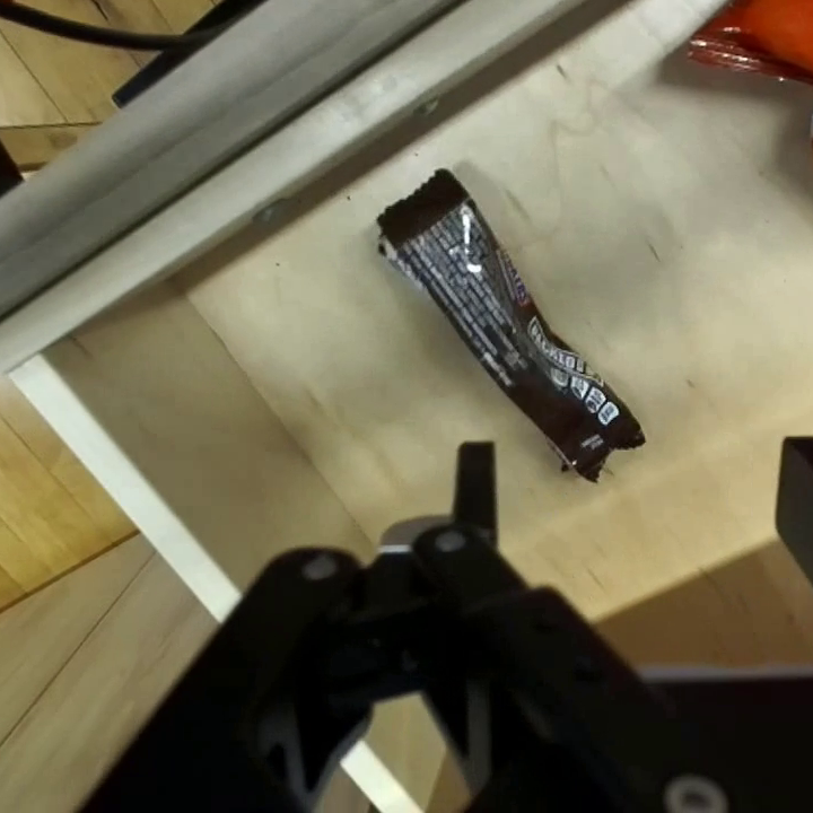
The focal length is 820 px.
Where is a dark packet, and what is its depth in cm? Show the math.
Location: (439, 241)
Edges: (405, 199), (609, 453)
Span in the image = sqrt((609 - 405)**2 + (453 - 199)**2) = 326 px
True span ~ 10.5 cm
Depth = focal length * true span / span in the image = 820 * 10.5 / 326 = 26.4 cm
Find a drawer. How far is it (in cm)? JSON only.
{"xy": [263, 391], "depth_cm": 32.8}
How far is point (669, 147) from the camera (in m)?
0.284
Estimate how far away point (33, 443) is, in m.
1.144
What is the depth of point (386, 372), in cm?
32.2
